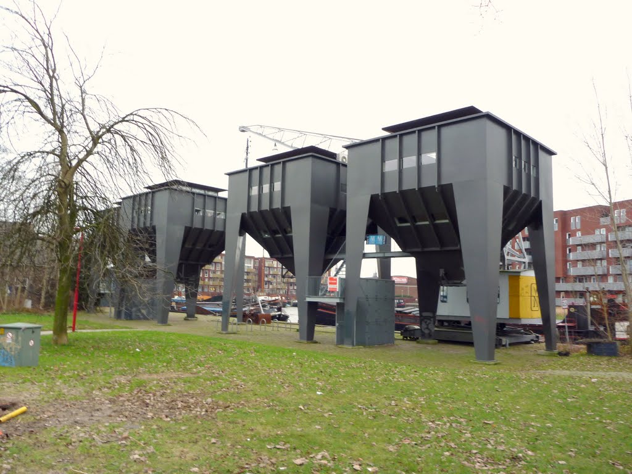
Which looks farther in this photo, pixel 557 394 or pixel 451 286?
pixel 451 286

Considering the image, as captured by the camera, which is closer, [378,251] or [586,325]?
[378,251]

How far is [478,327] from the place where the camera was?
19719 mm

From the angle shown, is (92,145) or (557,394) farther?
(92,145)

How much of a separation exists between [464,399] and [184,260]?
37166 mm

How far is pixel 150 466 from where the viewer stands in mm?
6332

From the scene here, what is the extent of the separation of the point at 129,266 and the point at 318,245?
13.4m

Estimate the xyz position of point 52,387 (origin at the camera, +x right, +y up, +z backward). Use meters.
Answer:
(-5.38, -3.08, -10.23)

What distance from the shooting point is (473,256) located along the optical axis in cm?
2014

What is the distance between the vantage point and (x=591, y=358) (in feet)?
70.7

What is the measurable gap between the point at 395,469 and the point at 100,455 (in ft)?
12.8

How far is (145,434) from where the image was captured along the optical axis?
7.53 meters

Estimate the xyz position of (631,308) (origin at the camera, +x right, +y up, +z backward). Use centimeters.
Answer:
(1472, -332, -2339)

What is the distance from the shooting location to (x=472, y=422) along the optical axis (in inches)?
359

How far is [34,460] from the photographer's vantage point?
20.6 feet

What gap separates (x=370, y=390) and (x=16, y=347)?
847 centimetres

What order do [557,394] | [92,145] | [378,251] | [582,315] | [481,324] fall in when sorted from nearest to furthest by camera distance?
[557,394] < [92,145] < [481,324] < [378,251] < [582,315]

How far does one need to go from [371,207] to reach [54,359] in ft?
52.7

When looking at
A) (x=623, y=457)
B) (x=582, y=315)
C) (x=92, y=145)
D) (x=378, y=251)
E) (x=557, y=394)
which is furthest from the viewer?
(x=582, y=315)

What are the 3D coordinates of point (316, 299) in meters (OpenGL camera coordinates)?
(0.02, -3.18, -25.50)

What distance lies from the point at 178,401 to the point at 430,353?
50.9 feet

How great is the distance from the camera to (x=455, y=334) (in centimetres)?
2894

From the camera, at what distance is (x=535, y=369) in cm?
1802
